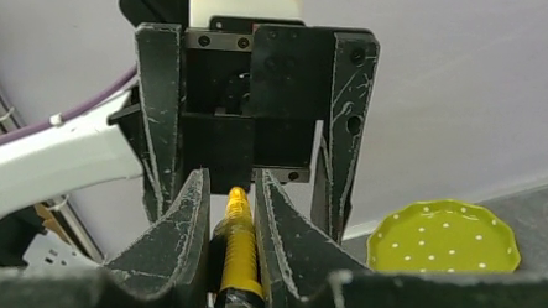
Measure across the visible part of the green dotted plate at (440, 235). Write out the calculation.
True size ≈ 18.8 cm
Edges: (371, 236), (513, 236)
Size in pixels = 513 − 371 = 142 px
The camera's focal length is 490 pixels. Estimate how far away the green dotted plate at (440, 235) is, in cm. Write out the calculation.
Distance = focal length × true size / size in pixels = 490 × 18.8 / 142 = 64.9 cm
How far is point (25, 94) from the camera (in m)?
0.737
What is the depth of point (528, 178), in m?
0.747
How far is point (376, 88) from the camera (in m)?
0.721
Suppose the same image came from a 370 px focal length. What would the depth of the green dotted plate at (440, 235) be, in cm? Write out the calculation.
Distance = focal length × true size / size in pixels = 370 × 18.8 / 142 = 49.0 cm
